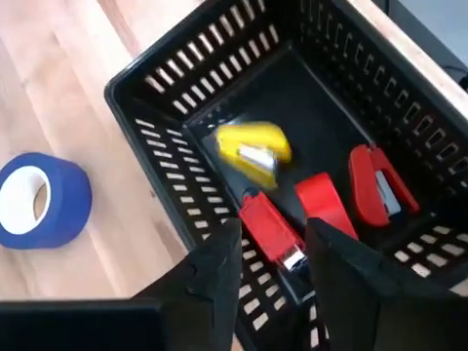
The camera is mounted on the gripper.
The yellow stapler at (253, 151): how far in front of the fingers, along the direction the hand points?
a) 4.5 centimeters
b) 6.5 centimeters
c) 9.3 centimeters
b) 6.5 centimeters
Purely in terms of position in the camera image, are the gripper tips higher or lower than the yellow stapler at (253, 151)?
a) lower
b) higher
a) lower
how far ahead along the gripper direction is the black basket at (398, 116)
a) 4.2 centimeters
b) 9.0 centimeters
a) 4.2 centimeters
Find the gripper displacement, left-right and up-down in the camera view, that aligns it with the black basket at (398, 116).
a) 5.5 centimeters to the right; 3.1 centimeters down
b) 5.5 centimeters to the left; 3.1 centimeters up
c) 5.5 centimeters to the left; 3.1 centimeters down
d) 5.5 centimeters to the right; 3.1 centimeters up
d) 5.5 centimeters to the right; 3.1 centimeters up
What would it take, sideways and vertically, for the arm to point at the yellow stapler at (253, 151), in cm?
0.8 centimeters to the left; 0.9 centimeters up.
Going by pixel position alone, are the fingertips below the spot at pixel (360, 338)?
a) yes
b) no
b) no
